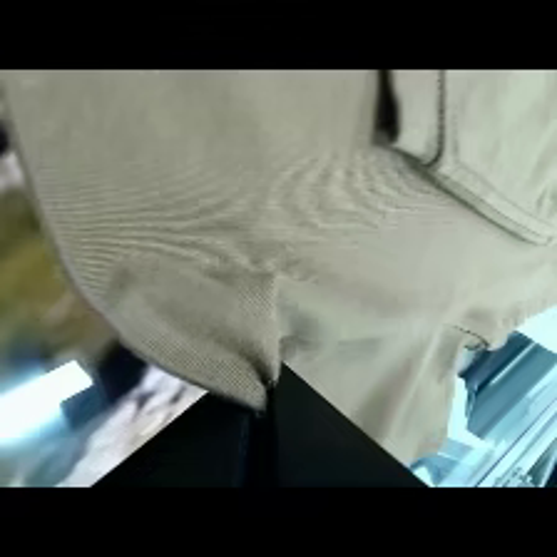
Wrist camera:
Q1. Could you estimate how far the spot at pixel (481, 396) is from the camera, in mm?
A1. Roughly 470 mm from the viewpoint.

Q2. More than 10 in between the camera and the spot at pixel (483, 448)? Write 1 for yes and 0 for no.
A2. 1

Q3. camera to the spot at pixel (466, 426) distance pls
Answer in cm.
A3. Maybe 46.9 cm.

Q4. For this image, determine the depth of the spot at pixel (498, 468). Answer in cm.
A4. Around 53.7 cm.

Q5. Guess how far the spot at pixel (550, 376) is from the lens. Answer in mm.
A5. Roughly 531 mm from the viewpoint.

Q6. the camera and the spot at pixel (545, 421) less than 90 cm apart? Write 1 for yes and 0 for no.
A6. 1

